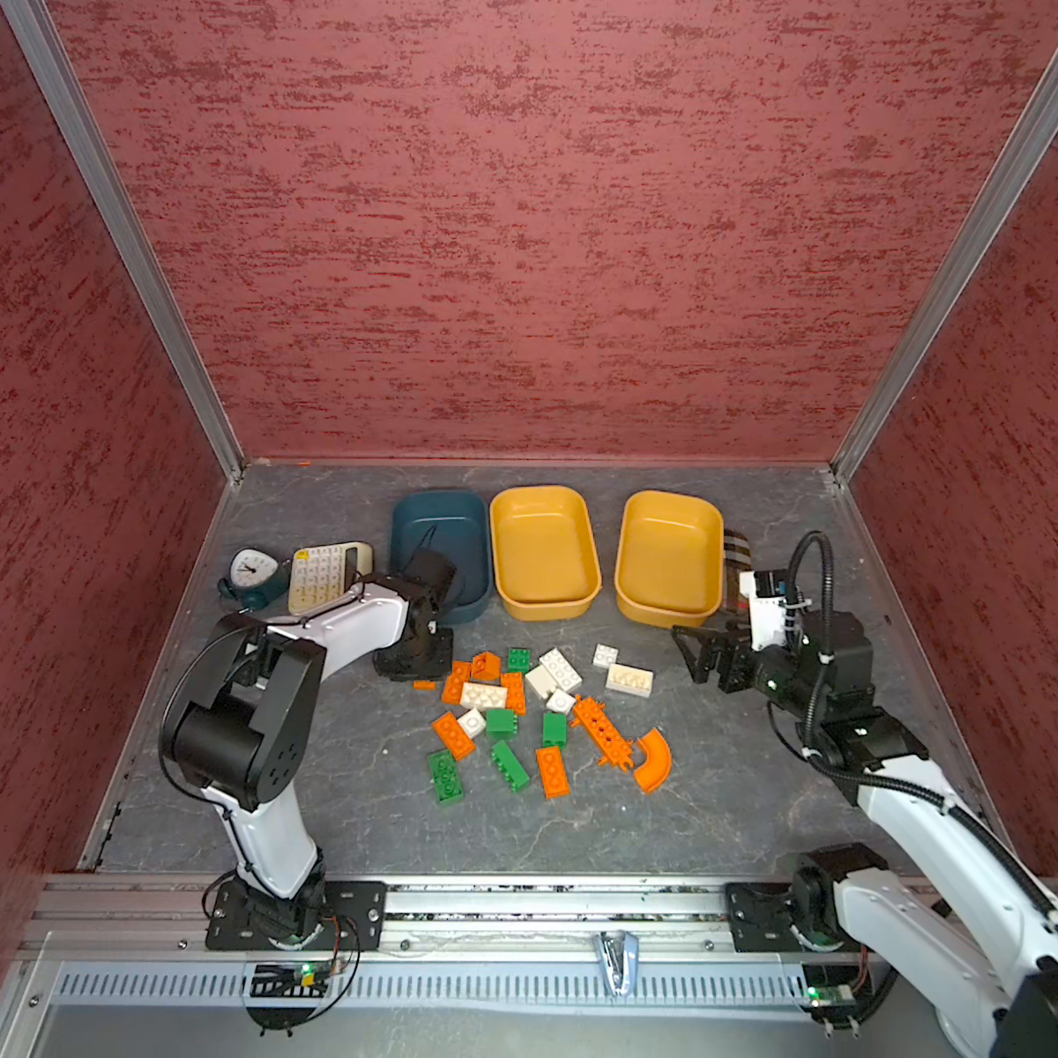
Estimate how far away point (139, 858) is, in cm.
79.4
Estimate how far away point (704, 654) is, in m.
0.735
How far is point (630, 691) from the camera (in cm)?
94.0
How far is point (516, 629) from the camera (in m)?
1.013
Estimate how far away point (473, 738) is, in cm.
89.1
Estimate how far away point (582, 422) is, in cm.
120.7
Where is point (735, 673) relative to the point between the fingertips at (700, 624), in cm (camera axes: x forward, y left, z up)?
-9.7, -1.2, -4.1
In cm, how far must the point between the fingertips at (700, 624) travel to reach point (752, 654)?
10.7
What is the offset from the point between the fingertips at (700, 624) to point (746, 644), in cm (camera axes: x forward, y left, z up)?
-10.7, -2.1, -0.6
